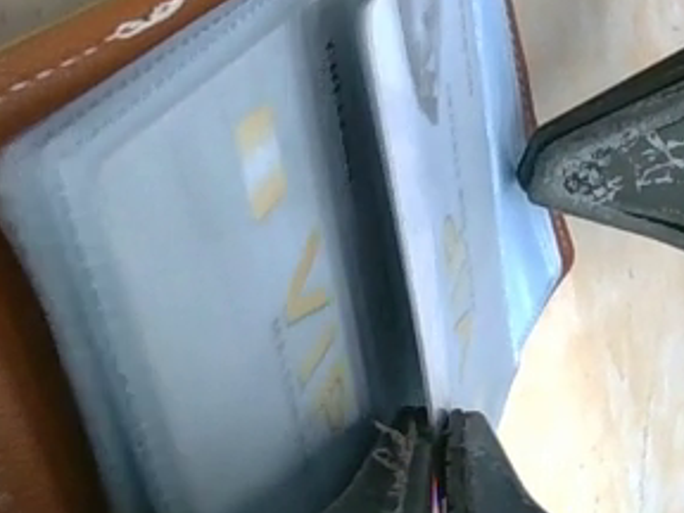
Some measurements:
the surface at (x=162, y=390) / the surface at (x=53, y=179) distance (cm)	2
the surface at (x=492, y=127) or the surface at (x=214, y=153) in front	surface at (x=214, y=153)
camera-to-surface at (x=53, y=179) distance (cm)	9
